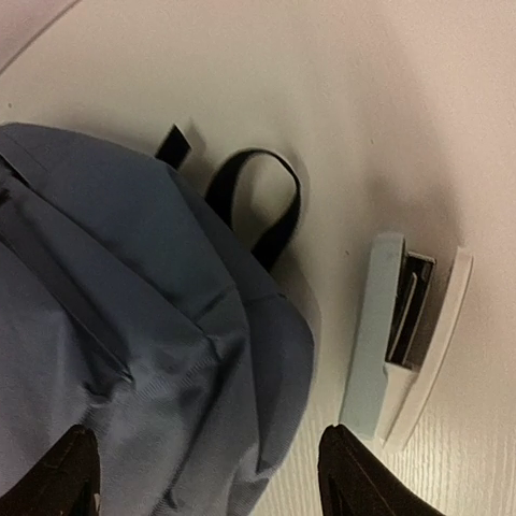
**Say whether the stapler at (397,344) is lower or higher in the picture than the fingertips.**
higher

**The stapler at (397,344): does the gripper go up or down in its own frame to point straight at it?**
down

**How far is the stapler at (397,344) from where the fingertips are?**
108 mm

